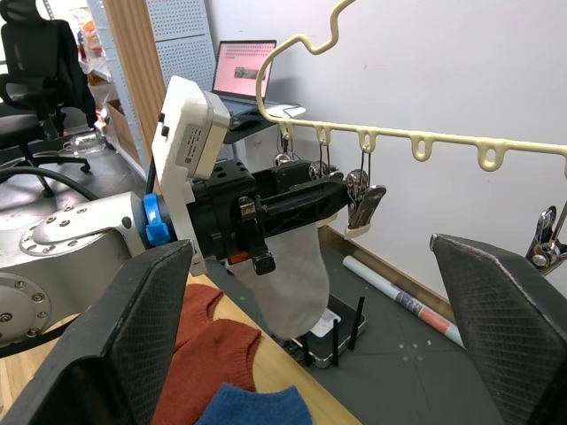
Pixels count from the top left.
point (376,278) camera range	120 centimeters
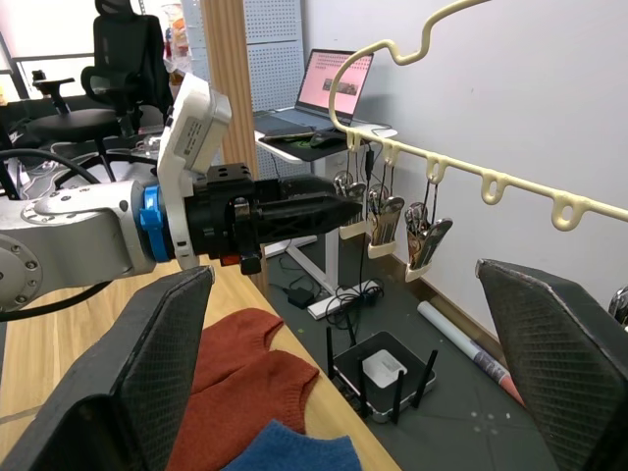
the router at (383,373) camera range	103 centimeters
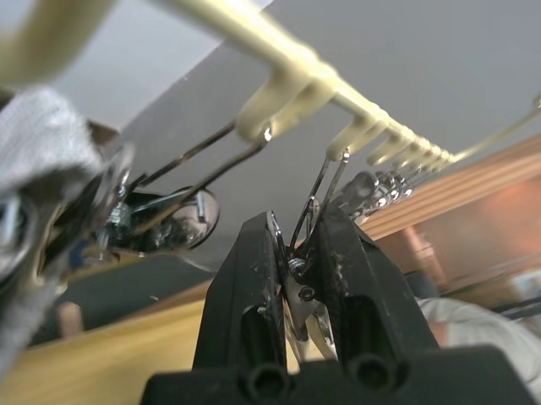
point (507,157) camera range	40 centimeters
